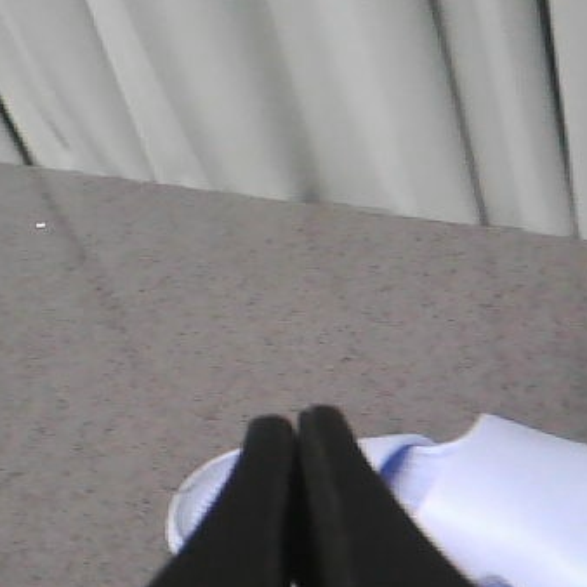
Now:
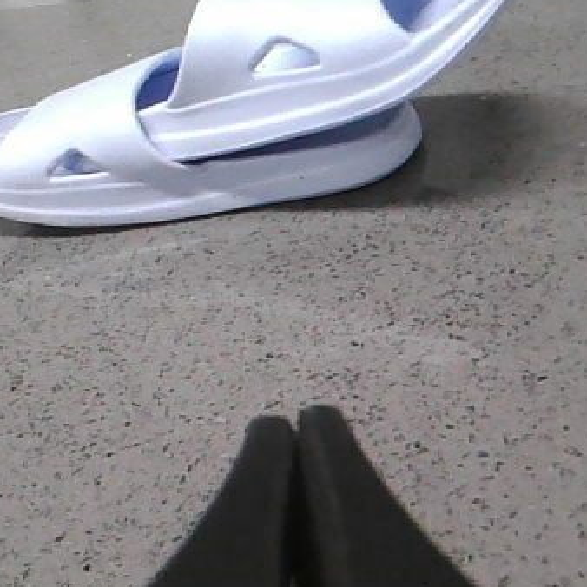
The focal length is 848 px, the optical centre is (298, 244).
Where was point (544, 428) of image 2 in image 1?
out of view
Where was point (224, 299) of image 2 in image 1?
out of view
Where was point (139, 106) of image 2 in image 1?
hidden
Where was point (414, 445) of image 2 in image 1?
out of view
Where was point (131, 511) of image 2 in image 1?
out of view
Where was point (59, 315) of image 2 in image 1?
out of view
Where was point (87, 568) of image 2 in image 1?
out of view
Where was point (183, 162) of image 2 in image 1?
out of view
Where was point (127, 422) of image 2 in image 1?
out of view
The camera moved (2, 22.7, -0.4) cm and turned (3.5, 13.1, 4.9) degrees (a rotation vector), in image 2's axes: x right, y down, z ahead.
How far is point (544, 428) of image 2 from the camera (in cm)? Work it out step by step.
Match in image 1: out of view, so can't triangulate
Depth: about 25.6 cm
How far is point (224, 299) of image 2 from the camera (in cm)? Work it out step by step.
Match in image 1: out of view, so can't triangulate
Depth: about 34.7 cm
